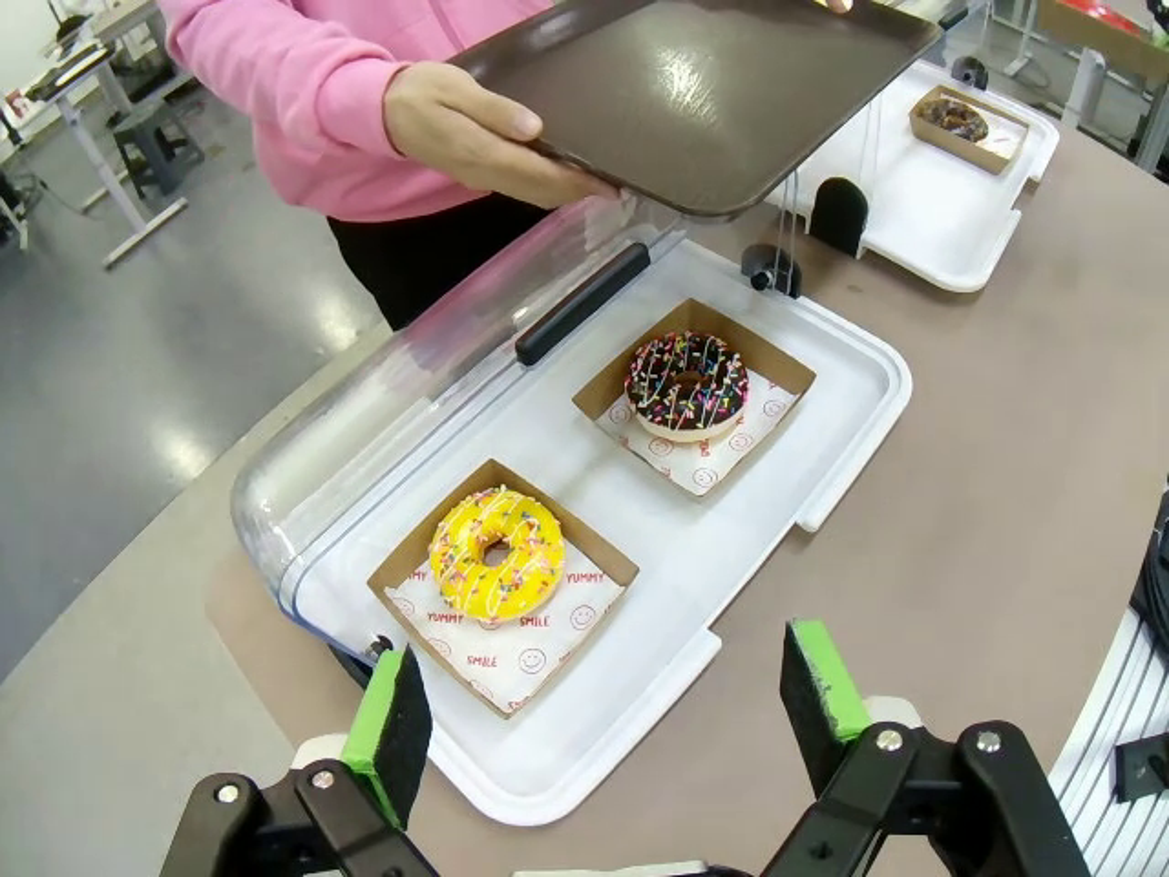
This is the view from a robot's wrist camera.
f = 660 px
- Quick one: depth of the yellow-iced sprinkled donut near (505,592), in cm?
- Around 42.2 cm
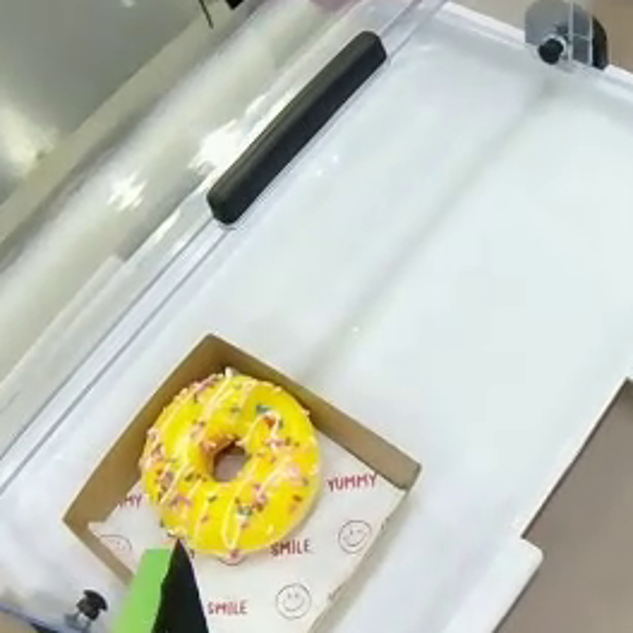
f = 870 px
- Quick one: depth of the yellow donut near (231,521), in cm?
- Around 40.4 cm
